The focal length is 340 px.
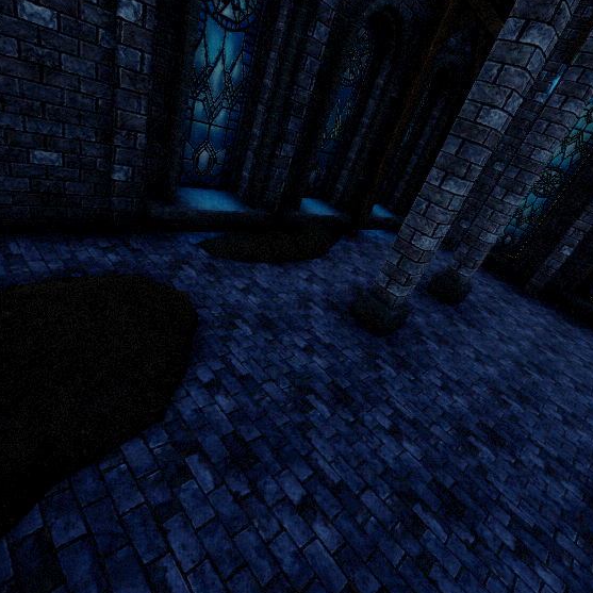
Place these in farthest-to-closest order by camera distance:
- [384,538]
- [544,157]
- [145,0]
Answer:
1. [544,157]
2. [145,0]
3. [384,538]

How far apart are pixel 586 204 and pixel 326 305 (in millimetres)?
9011

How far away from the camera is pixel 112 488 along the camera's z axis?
2467 millimetres

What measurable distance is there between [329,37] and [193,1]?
9.13ft

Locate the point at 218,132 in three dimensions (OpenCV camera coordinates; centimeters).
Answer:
(-140, -295, 633)

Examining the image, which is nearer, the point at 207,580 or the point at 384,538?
the point at 207,580

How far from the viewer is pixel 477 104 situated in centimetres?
418

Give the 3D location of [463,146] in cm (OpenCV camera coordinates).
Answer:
(210, -187, 435)

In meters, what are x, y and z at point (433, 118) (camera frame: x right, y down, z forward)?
(3.92, -5.03, 9.89)

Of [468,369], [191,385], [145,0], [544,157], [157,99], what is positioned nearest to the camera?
[191,385]

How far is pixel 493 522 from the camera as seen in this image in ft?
10.6

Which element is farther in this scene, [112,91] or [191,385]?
[112,91]

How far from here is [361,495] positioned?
3.03 metres

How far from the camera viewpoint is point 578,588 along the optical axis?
2915mm

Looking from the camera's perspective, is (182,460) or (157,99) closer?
(182,460)

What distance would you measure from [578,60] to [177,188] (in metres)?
7.13

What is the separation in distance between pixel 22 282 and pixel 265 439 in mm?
3353

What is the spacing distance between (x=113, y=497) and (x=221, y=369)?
1.61 meters

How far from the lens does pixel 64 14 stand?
3972 mm

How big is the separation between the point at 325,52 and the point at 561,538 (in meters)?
7.84

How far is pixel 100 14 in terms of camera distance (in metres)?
4.16

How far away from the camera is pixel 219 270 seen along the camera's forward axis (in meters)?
5.70

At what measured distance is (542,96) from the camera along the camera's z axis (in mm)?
9878
